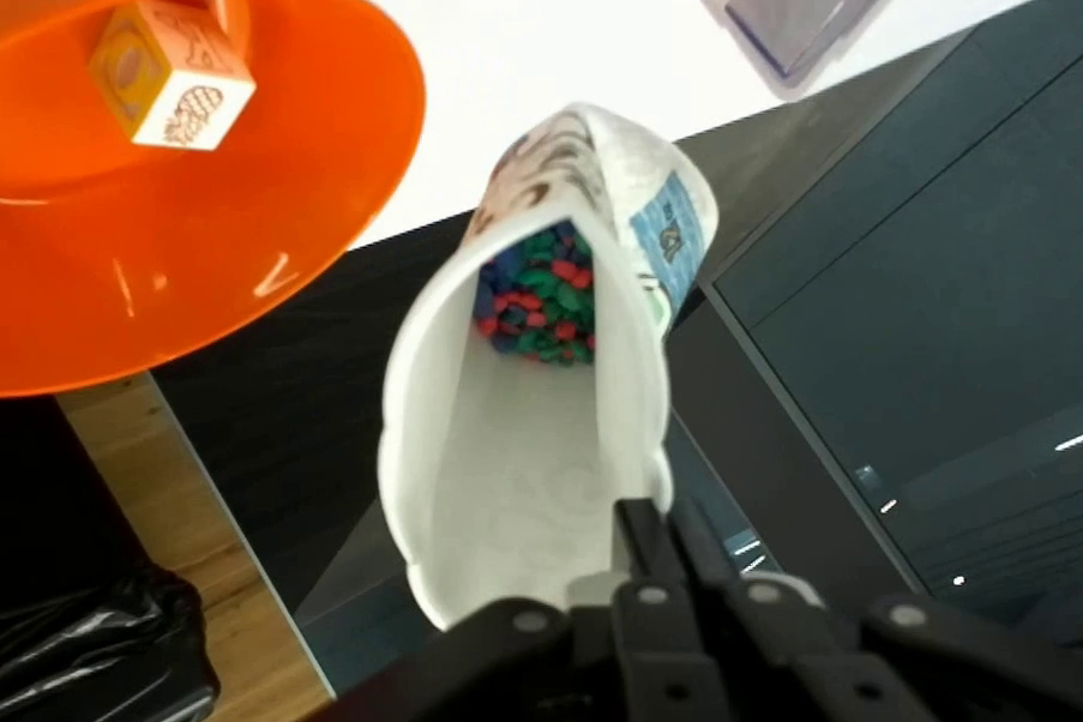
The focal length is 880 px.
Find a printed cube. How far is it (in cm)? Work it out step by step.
Pixel: (194, 108)
Edges: (95, 75), (251, 75)
Size in pixels = 251 - 95 = 156 px
Physical size ≈ 4.7 cm
Distance from the camera = focal length · physical size / size in pixels = 880 · 4.7 / 156 = 26.5 cm
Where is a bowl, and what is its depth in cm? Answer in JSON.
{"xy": [55, 313], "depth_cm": 30.8}
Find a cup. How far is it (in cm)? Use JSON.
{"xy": [511, 469], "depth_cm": 20.2}
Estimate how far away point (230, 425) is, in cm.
246.3
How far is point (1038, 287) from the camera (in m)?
2.884
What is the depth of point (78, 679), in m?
1.302
